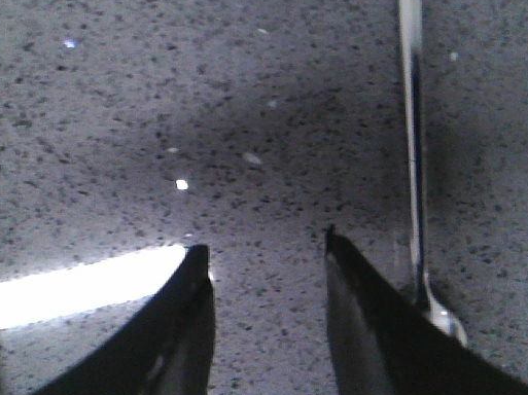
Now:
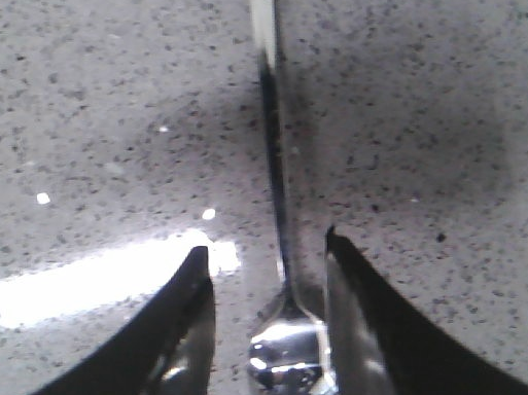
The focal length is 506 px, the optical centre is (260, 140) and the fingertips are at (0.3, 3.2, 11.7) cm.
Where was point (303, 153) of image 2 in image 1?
[432, 153]
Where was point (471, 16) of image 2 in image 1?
out of view
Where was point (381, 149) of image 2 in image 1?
[508, 152]
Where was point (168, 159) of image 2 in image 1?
[304, 152]
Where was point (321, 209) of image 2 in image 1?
[447, 207]
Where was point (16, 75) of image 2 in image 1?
[166, 64]
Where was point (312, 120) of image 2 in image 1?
[444, 122]
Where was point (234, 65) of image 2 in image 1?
[374, 65]
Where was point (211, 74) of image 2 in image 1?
[352, 72]
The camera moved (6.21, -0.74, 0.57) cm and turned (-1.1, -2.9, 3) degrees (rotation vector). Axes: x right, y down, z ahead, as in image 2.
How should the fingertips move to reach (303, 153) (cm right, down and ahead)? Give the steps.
In image 1: (432, 153)
Lens distortion: small
With the camera's turn undone = (432, 153) rotated by (1.1, 2.9, -3) degrees = (461, 134)
Shift in x = 461 − 303 = 158 px
Pixels from centre = 461 − 260 = 201 px
Depth = (focal length × move right − pixels from centre × move ahead) ÷ shift = (506 × 6.21 − 201 × 0.57) ÷ 158 = (3142.26 − 114.57) ÷ 158 = 3027.69 ÷ 158 = 19.2 cm
Right of the camera = (x − centre x) × depth ÷ focal length = (303 − 260) × 19.2 ÷ 506 = 1.6 cm
Down from the camera = (y − centre y) × depth ÷ focal length = (153 − 140) × 19.2 ÷ 506 = 0.5 cm
From the fingertips = (right, down, depth) − fingertips = (1.6, 0.5, 19.2) − (0.3, 3.2, 11.7) = (1.3, -2.7, 7.5) cm
Between the fingers? no
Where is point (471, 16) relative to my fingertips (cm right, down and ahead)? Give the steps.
In image 1: out of view, so can't triangulate
Estimated depth ≈ 18.8 cm
Right of the camera = (x − centre x) × depth ÷ focal length = (471 − 260) × 18.8 ÷ 506 = 7.8 cm
Down from the camera = (y − centre y) × depth ÷ focal length = (16 − 140) × 18.8 ÷ 506 = -4.6 cm
From the fingertips = (right, down, depth) − fingertips = (7.8, -4.6, 18.8) − (0.3, 3.2, 11.7) = (7.5, -7.8, 7.1) cm
Between the fingers? no
